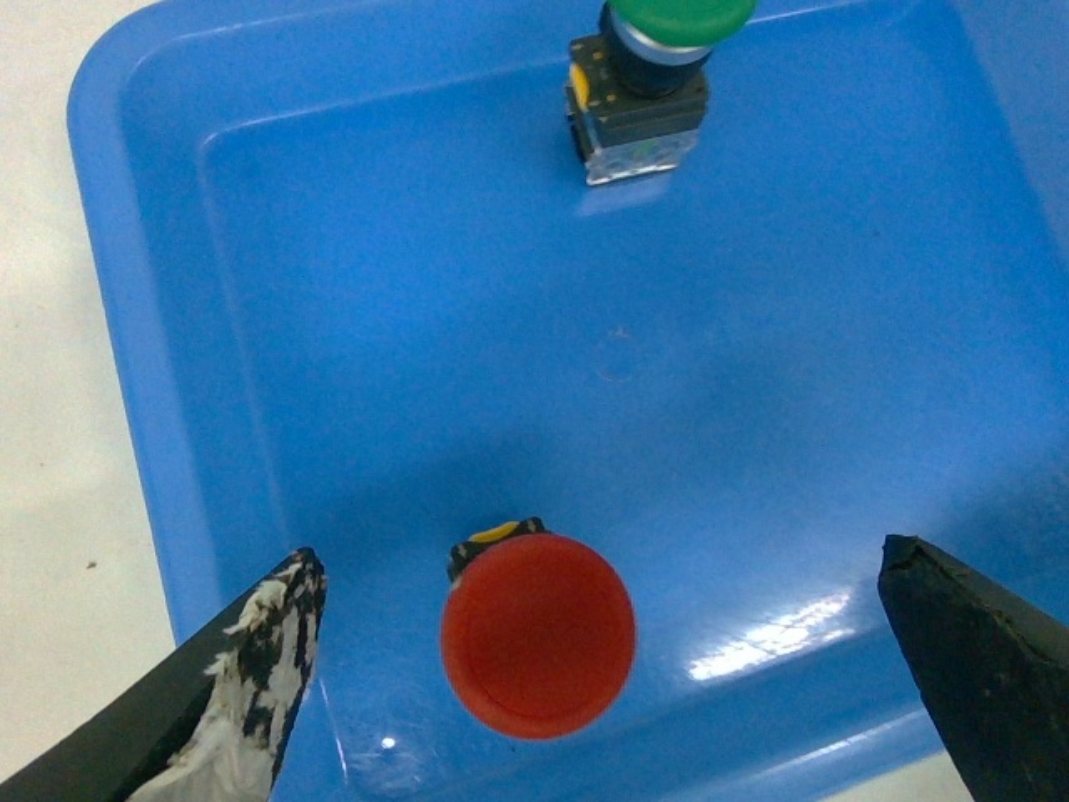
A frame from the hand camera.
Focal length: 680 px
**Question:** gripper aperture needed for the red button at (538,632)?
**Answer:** The breadth of the red button at (538,632) is about 0.038 meters.

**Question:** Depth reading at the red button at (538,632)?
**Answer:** In camera coordinates, the red button at (538,632) has a depth of 0.129 meters.

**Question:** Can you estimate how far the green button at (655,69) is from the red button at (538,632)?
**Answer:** A straight line from the red button at (538,632) to the green button at (655,69) would be 0.140 meters long.

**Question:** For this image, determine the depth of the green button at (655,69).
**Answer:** The image puts the green button at (655,69) at a depth of 0.171 meters.

